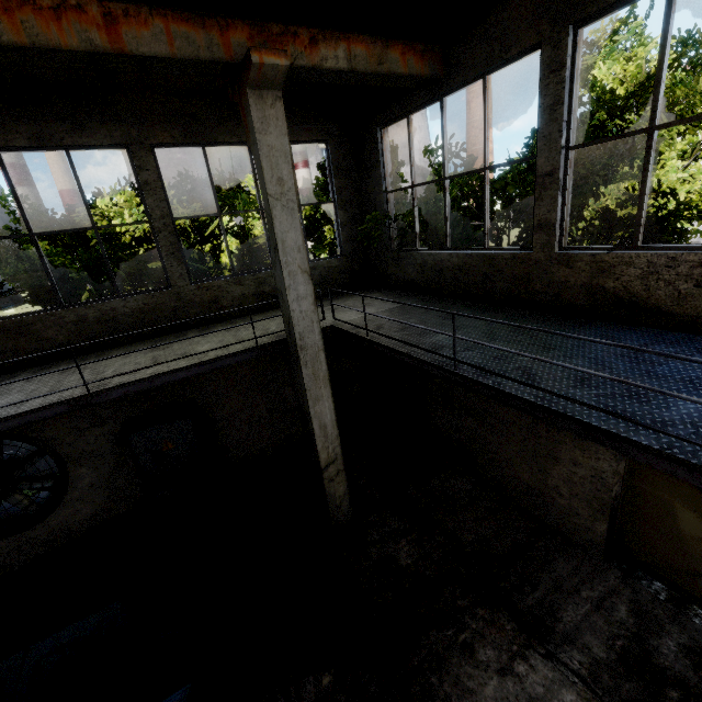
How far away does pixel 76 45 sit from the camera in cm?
363

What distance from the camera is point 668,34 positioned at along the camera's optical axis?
3570 mm

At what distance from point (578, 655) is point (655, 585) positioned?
1.82 metres

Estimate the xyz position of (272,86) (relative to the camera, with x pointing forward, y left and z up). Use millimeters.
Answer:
(4559, 1019, 3440)

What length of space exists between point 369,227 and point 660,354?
654 centimetres

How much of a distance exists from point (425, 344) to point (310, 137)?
5.96 m

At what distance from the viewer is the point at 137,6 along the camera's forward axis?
3.79 m

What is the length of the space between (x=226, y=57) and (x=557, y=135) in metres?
4.33

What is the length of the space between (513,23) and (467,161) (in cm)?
292

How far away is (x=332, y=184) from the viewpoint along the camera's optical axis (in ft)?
27.9

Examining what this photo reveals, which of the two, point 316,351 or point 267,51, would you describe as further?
point 316,351

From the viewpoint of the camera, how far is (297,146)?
7894cm

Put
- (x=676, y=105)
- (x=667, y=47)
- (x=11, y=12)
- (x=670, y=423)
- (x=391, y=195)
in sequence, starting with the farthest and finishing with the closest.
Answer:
(x=676, y=105), (x=391, y=195), (x=667, y=47), (x=11, y=12), (x=670, y=423)

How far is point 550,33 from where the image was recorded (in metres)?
4.38

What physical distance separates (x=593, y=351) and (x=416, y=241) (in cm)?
461

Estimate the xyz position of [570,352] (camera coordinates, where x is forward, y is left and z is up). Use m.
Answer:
(4.00, -2.50, -0.02)

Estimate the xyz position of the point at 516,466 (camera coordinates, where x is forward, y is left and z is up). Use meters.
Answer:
(6.91, -3.25, -2.28)

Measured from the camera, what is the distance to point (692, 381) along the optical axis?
3.12m

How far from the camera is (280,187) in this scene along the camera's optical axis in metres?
4.96

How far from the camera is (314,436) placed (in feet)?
20.6

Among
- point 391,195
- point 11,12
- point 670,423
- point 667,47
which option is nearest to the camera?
point 670,423

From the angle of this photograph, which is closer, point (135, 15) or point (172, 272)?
point (135, 15)

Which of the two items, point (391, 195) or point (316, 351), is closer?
point (316, 351)
